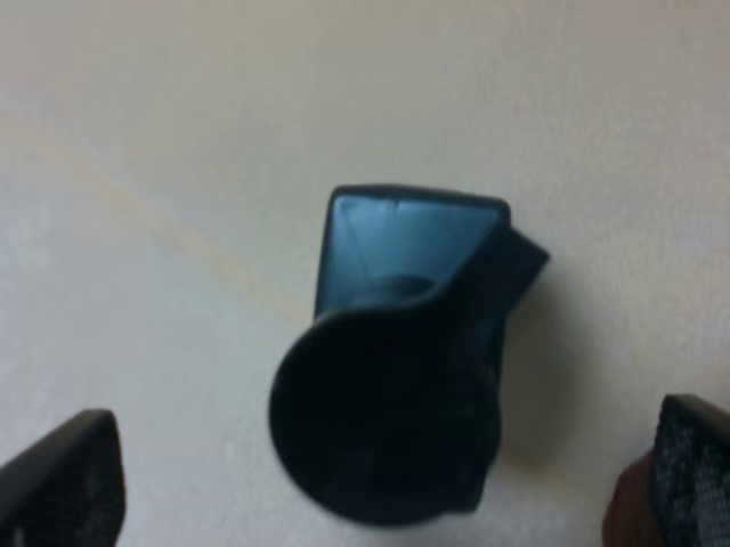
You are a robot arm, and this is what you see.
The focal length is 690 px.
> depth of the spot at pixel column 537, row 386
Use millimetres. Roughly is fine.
Its depth is about 218mm.
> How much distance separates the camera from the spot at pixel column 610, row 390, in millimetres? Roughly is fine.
It's roughly 215mm from the lens.
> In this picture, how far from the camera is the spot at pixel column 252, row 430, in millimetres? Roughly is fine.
231mm or so.
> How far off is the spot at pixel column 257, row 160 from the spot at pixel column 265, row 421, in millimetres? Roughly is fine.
About 85mm, straight-line.
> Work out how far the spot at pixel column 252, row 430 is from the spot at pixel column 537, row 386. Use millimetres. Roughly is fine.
Approximately 94mm.
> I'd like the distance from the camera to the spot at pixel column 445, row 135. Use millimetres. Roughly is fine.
Roughly 212mm from the viewpoint.
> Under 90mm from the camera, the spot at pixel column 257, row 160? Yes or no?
no
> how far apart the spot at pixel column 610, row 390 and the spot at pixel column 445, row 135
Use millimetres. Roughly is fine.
Approximately 93mm.
